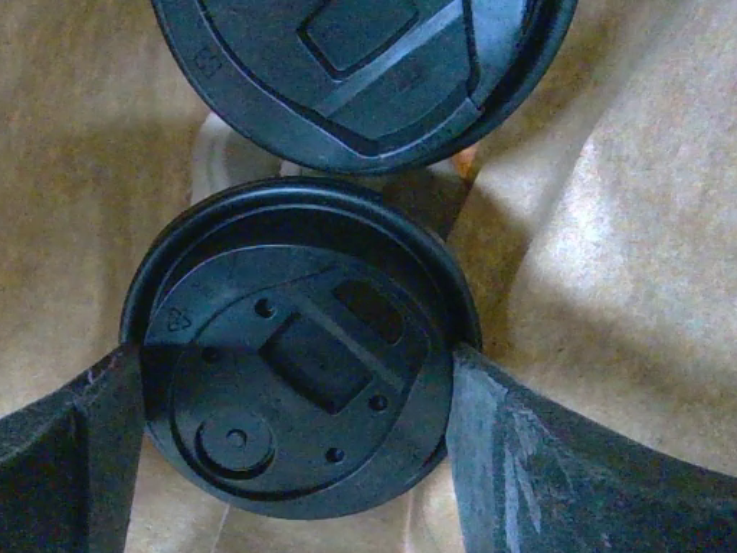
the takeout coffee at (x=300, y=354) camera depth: 13.7 cm
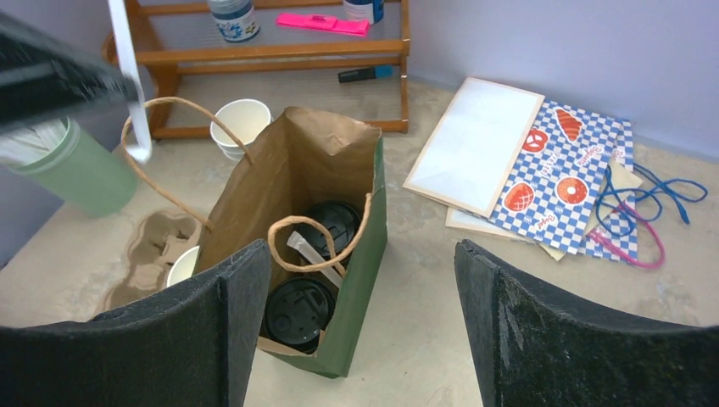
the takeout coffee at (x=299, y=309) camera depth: 41.3 cm
